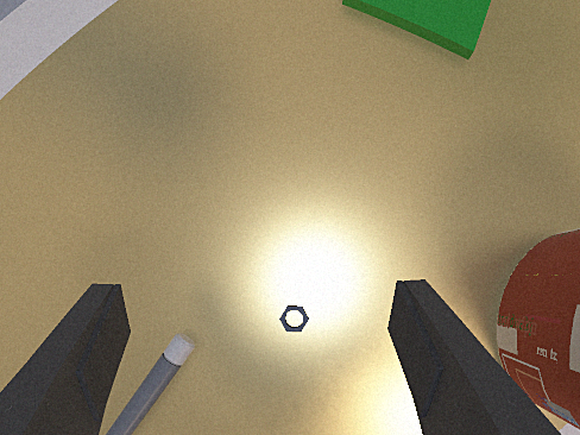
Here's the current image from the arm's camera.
Input: So how far away from us is the pen at (139, 404) in this picture? Report lengths in cm. Number only.
Output: 15.7
Input: So how far away from us is the spot at (530, 107) in this picture? Report lengths in cm. Number only.
Output: 17.1
Input: So how far away from us is the spot at (325, 169) in this picture? Report lengths in cm. Number only.
Output: 17.4
Input: So how far away from us is the nut at (290, 327) in this picture? Report lengths in cm. Number only.
Output: 16.2
Input: So how far away from us is the spot at (379, 137) in this picture? Report lengths in cm. Number only.
Output: 17.4
Input: So how far away from us is the spot at (89, 224) in this picture? Report lengths in cm. Number only.
Output: 17.7
Input: From where this photo was taken, how far away is the spot at (126, 36)? Report lengths in cm. Number only.
Output: 18.9
